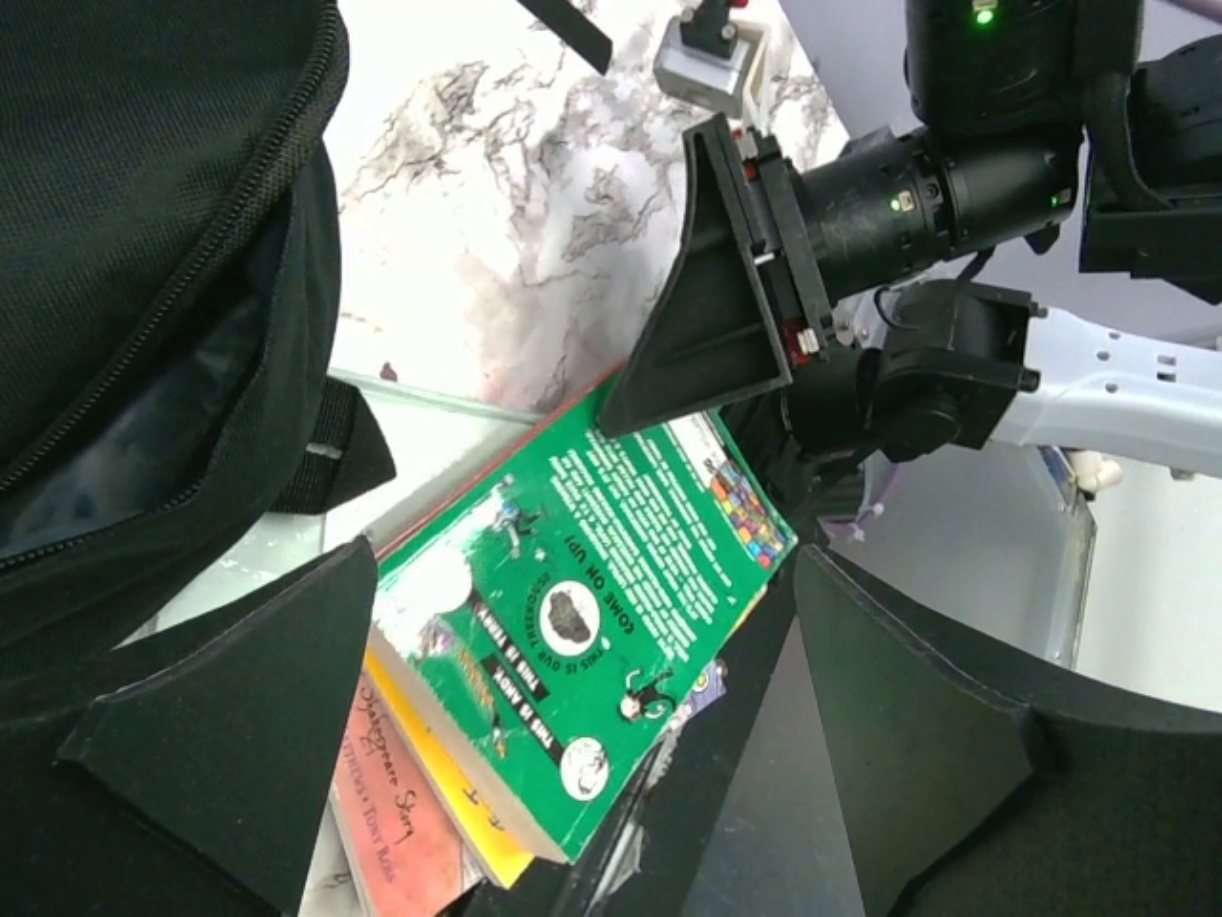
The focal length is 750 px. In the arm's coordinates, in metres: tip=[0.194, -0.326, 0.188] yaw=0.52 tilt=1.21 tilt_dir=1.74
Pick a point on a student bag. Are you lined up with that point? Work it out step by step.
Student bag: pixel (134, 287)
Where the gripper would land if lowered straight down: (285, 589)
Gap right in the image ~ -0.073 m
Gap up in the image ~ 0.057 m
Image right, in the arm's axes = (cos(yaw), sin(yaw)) = (cos(0.52), sin(0.52)) = (0.868, 0.497)
Image up, in the arm's axes = (-sin(yaw), cos(yaw)) = (-0.497, 0.868)
Move = gap right * image right + gap up * image up = -0.073 * (0.868, 0.497) + 0.057 * (-0.497, 0.868) = (-0.092, 0.013) m
New position = tip + move = (0.194, -0.326) + (-0.092, 0.013) = (0.102, -0.313) m
Length of the move = sqrt((-0.092)**2 + 0.013**2) = 0.093 m
Lined up (within 0.02 m)? 0.093 >= 0.02, so no
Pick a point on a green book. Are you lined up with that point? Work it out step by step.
Green book: pixel (611, 593)
Where the gripper would land if lowered straight down: (285, 589)
Gap right in the image ~ 0.113 m
Gap up in the image ~ 0.000 m
Image right, in the arm's axes = (cos(yaw), sin(yaw)) = (cos(0.52), sin(0.52)) = (0.868, 0.497)
Image up, in the arm's axes = (-sin(yaw), cos(yaw)) = (-0.497, 0.868)
Move = gap right * image right + gap up * image up = 0.113 * (0.868, 0.497) + 0.000 * (-0.497, 0.868) = (0.098, 0.056) m
New position = tip + move = (0.194, -0.326) + (0.098, 0.056) = (0.292, -0.270) m
Length of the move = sqrt(0.098**2 + 0.056**2) = 0.113 m
Lined up (within 0.02 m)? 0.113 >= 0.02, so no
